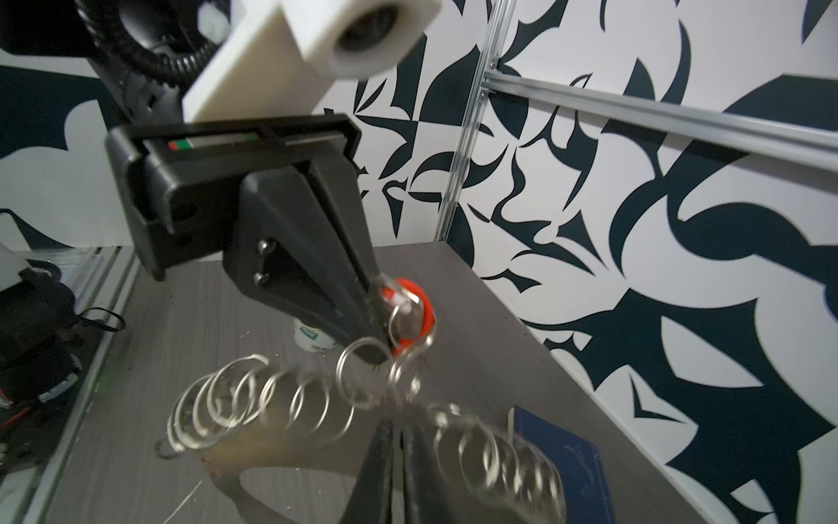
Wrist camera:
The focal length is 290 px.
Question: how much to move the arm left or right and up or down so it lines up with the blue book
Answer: 0.246 meters right / 0.317 meters down

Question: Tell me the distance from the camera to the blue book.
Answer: 0.407 meters

